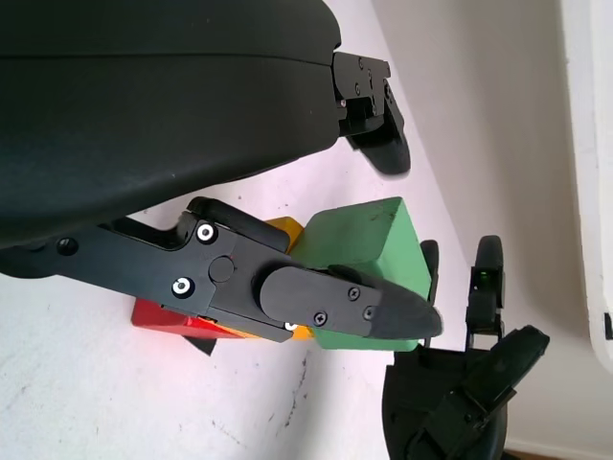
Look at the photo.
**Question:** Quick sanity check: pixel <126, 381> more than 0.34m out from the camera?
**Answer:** no

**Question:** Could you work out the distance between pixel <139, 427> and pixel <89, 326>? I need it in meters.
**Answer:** 0.067m

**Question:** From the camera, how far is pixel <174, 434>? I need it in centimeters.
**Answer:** 22.7cm

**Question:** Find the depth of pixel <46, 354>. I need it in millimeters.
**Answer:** 171mm

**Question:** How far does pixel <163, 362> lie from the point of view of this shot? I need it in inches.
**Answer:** 8.8in

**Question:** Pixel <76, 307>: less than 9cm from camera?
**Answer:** no

